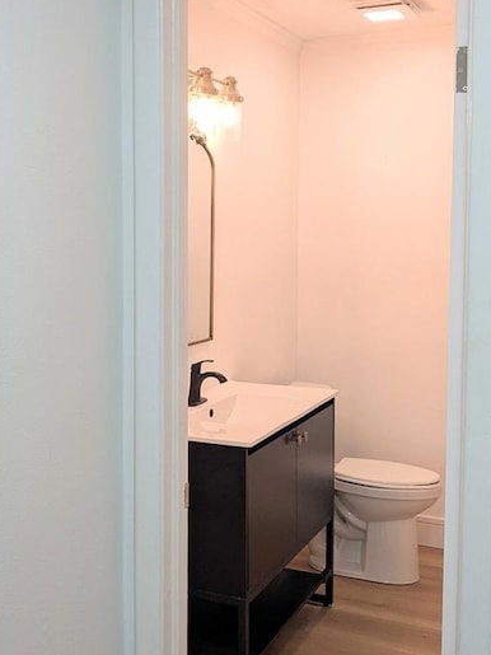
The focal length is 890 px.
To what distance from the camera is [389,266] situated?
4478 mm

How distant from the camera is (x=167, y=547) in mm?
2074

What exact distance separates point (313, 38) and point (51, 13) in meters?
2.97

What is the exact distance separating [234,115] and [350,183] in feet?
3.42

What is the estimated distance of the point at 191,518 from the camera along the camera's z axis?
288 cm

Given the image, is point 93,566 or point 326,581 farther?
point 326,581

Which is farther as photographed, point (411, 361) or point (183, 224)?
point (411, 361)

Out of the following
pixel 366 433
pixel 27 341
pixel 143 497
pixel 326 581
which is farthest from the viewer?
pixel 366 433

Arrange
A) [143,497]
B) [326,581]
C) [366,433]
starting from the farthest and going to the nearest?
[366,433]
[326,581]
[143,497]

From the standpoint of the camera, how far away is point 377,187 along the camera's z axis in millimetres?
4465

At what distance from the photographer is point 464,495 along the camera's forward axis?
175 centimetres

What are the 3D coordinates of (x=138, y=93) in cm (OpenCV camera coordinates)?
(-24, -53, 197)

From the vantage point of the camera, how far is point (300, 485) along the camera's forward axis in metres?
3.37

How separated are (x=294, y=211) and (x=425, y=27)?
3.56 feet

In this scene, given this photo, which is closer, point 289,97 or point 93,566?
point 93,566

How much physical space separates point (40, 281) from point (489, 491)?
954mm

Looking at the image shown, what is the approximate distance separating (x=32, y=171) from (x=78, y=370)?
17.2 inches

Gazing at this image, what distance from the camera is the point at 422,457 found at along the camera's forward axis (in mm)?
4505

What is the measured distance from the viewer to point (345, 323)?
181 inches

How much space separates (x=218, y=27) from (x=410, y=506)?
2.18 m

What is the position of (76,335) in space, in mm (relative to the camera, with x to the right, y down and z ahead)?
(-357, 16, 1861)

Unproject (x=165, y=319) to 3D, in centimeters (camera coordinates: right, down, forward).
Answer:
(-18, -2, 201)

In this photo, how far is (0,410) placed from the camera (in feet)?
5.37
